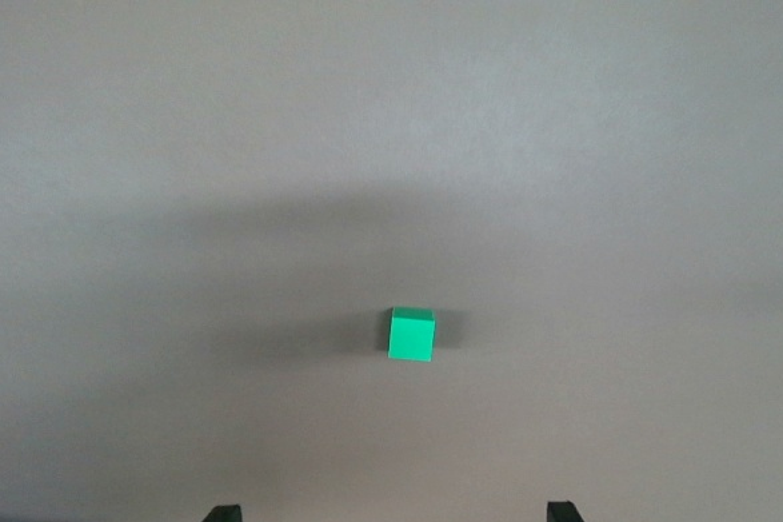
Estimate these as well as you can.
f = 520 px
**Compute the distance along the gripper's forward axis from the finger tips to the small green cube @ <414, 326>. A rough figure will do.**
27 cm

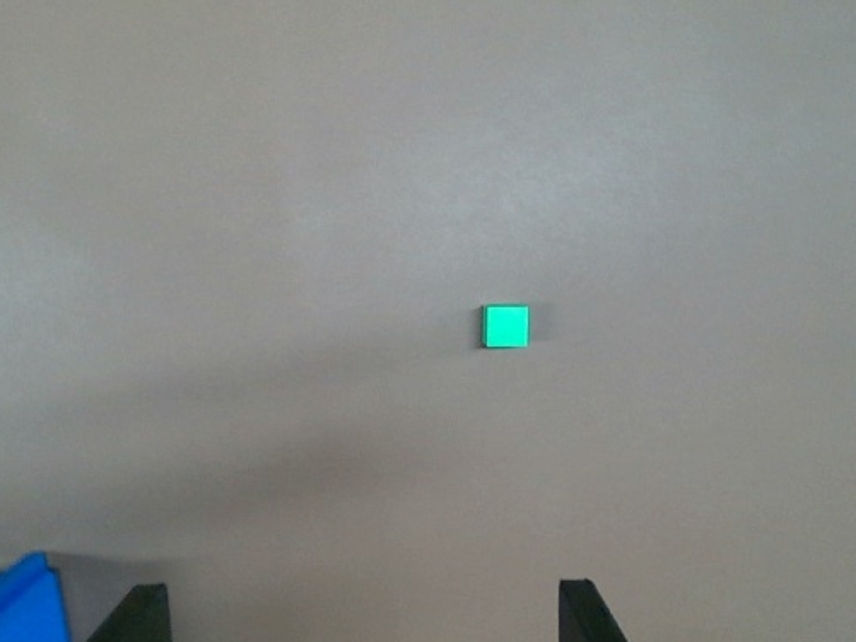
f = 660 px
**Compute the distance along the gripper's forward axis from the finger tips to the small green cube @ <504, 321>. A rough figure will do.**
42 cm

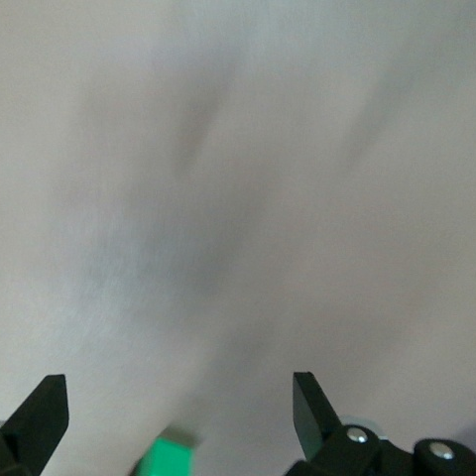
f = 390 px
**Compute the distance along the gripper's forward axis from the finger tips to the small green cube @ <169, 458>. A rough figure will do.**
15 cm

